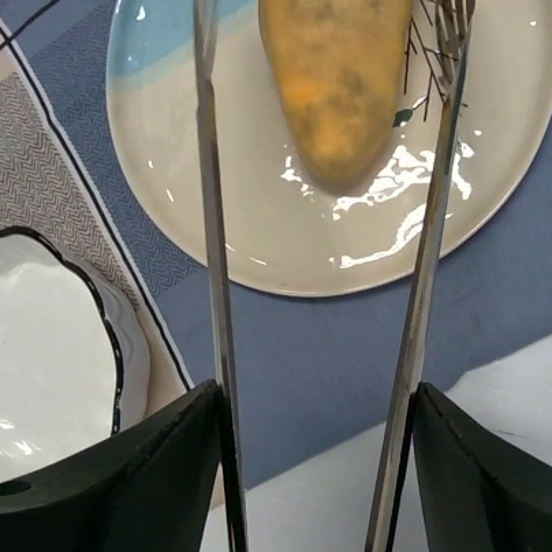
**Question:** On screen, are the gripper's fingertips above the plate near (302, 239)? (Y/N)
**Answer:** N.

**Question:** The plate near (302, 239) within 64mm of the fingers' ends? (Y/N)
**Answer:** N.

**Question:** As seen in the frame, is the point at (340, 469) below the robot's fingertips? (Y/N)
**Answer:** Y.

